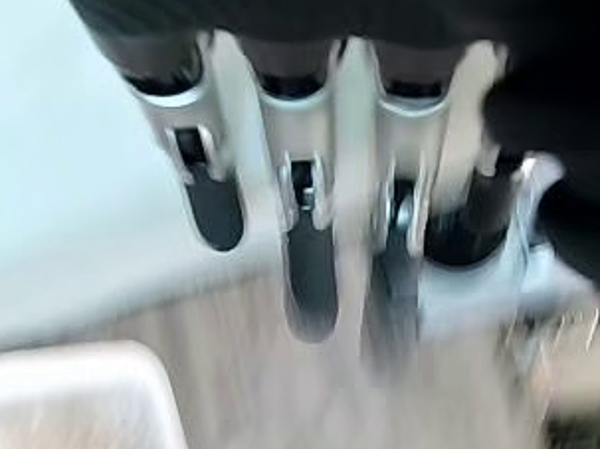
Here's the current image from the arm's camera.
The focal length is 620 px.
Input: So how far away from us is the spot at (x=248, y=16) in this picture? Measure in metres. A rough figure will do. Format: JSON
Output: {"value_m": 0.09}
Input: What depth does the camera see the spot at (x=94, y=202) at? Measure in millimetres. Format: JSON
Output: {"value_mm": 224}
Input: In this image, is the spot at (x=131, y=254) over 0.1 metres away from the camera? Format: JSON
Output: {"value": true}
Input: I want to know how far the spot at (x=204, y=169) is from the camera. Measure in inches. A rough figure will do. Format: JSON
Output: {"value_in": 6}
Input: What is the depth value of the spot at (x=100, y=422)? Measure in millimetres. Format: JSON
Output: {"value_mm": 359}
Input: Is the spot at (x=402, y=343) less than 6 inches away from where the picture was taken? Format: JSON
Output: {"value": false}
